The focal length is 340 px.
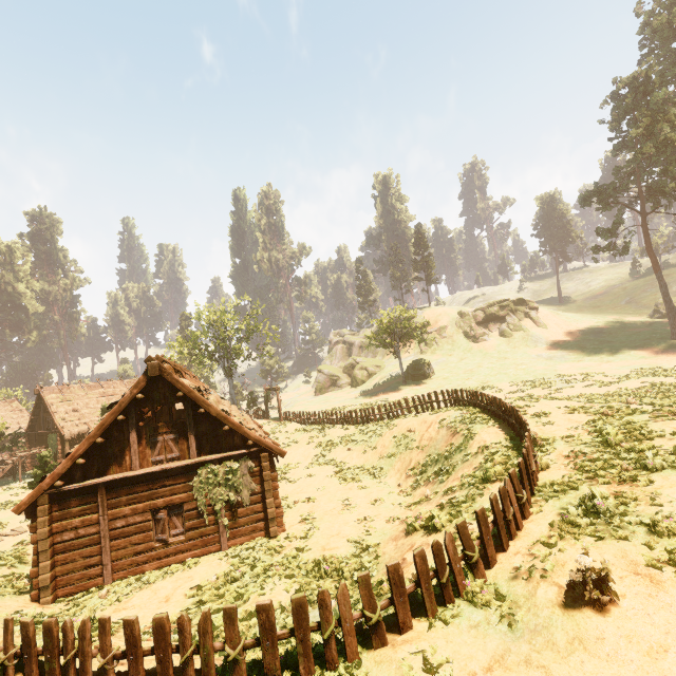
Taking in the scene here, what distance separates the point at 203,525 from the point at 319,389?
46.5 meters

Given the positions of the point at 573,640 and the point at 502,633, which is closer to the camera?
the point at 573,640

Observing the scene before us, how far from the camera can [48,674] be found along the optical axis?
6.42 m

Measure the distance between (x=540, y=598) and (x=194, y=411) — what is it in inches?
499

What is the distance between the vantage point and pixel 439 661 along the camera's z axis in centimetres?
547

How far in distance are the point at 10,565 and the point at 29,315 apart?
83.7 metres

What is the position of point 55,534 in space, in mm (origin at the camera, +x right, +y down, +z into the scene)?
(-9972, 6953, 11930)

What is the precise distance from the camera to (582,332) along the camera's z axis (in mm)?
47375

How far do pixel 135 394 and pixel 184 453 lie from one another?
3066mm

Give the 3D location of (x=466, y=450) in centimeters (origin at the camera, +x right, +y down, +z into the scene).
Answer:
(585, 512, 1540)

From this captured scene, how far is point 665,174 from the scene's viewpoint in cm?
3934

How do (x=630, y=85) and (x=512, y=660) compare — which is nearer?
(x=512, y=660)

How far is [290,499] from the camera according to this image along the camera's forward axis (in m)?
18.0

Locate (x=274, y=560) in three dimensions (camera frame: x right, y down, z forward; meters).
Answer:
(-2.30, 7.99, 12.14)

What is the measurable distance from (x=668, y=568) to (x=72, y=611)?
1557 centimetres

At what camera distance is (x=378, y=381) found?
50.8m

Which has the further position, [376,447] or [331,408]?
[331,408]

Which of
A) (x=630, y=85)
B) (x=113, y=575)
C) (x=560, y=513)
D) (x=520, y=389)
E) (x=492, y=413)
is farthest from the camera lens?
(x=630, y=85)

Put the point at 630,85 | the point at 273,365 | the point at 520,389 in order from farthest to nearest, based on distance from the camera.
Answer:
the point at 273,365, the point at 630,85, the point at 520,389

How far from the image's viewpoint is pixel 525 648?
5.40 metres

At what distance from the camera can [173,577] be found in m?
12.0

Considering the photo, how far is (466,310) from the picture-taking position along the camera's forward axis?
59.2 metres

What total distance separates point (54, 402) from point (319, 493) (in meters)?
28.9
